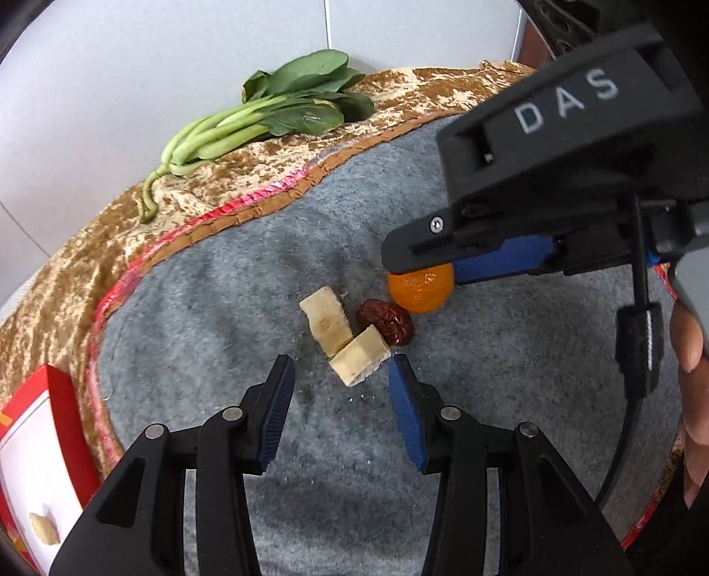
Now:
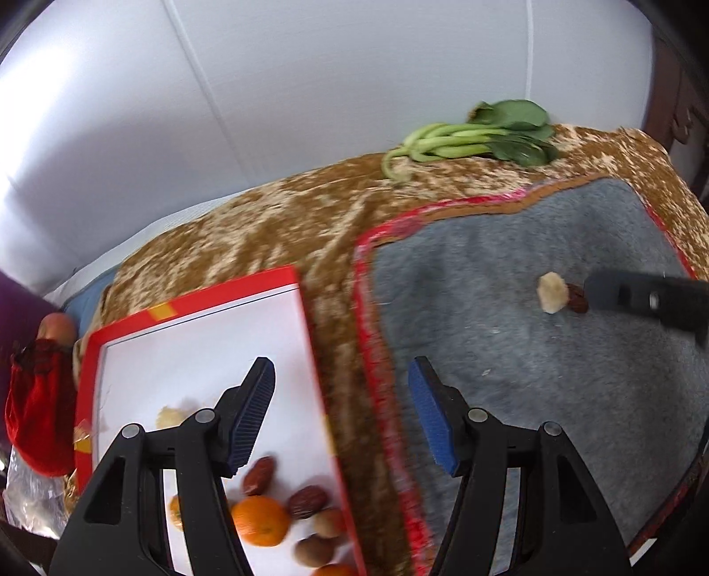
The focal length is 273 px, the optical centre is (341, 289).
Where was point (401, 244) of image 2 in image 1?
[119, 313]
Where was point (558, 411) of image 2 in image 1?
[371, 515]
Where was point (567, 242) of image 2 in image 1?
[370, 230]
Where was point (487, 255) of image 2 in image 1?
[220, 297]
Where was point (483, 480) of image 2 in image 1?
on the gripper
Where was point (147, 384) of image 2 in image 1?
out of view
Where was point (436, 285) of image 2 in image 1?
[156, 361]
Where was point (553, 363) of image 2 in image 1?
[353, 444]
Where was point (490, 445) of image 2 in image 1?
on the gripper
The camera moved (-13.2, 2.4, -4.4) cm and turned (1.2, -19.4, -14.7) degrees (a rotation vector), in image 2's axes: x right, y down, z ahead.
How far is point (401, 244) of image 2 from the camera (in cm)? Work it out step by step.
Same point in image 1: (119, 313)
Lens distortion: too large to triangulate
Depth by eye ≈ 20.7 cm
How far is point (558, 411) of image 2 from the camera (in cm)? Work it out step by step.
Same point in image 1: (371, 515)
Lens distortion: too large to triangulate
Depth by eye ≈ 12.7 cm
